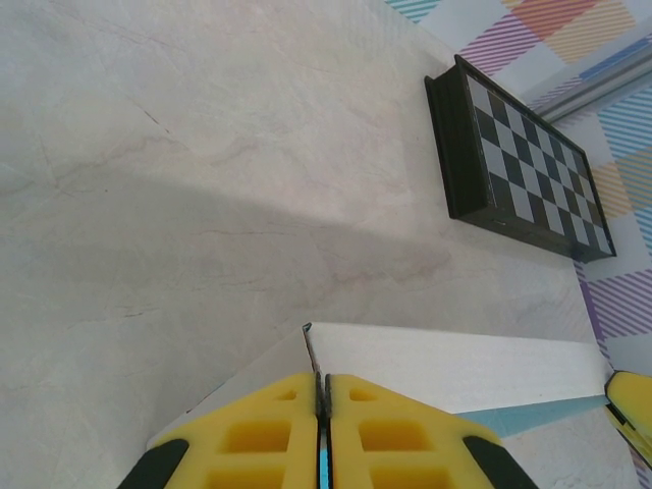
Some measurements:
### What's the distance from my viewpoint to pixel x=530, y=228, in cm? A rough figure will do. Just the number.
44

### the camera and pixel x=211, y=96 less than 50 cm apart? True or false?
True.

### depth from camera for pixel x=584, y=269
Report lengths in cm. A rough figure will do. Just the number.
63

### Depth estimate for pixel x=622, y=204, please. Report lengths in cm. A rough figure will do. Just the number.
61

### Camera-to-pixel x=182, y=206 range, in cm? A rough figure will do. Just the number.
23

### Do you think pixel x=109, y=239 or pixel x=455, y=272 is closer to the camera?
pixel x=109, y=239

